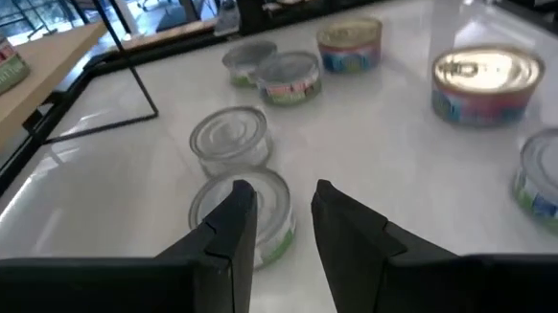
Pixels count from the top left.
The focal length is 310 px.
To line the gripper up with the top can at pixel (350, 33) in its own frame, it must move 5 cm up.
Seen from the wrist camera, the top can at pixel (350, 33) is offset from the fingertips by 12 cm right.
Measured at the fingertips, my distance to the tin at pixel (488, 75) is 28 cm.
Moving straight along its axis, the tool tip reaches the level of the silver can at pixel (230, 144) after 20 cm.
The side offset from the fingertips to the silver can at pixel (230, 144) works out to 3 cm left.
